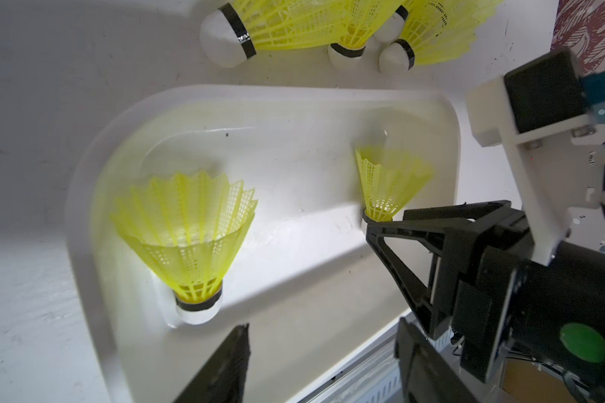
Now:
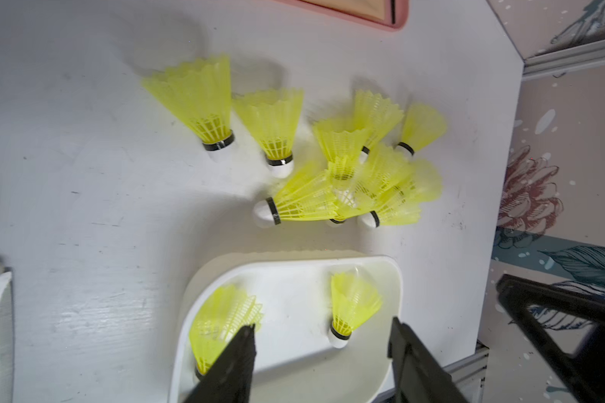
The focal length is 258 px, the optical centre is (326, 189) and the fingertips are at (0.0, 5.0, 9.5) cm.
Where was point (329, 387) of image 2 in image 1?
[372, 287]
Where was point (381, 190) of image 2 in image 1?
[413, 0]
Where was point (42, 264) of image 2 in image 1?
out of view
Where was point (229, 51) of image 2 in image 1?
out of view
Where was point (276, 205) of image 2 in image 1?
[243, 20]
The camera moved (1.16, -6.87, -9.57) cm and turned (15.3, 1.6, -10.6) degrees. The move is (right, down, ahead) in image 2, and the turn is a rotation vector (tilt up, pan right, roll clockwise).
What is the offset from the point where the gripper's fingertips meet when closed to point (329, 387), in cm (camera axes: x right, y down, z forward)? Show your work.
In image 1: (372, 287)
Lens distortion: small, but non-square pixels can throw off triangulation
Estimated depth ≈ 30.0 cm
Right of the camera ≈ 0.3 cm
Down from the camera ≈ 21.6 cm
Offset = (right, down, depth) - fingertips = (0.3, 21.6, 30.0) - (0.0, 5.0, 9.5) = (0.3, 16.6, 20.5) cm
Between the fingers? no
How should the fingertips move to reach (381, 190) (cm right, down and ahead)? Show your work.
In image 1: (413, 0)
Lens distortion: small, but non-square pixels can throw off triangulation
Estimated depth ≈ 32.9 cm
Right of the camera = (x - centre x) · depth / focal length = (381 - 326) · 32.9 / 258 = 7.0 cm
Down from the camera = (y - centre y) · depth / focal length = (190 - 189) · 32.9 / 258 = 0.1 cm
Offset = (right, down, depth) - fingertips = (7.0, 0.1, 32.9) - (0.0, 5.0, 9.5) = (7.0, -4.9, 23.4) cm
Between the fingers? no
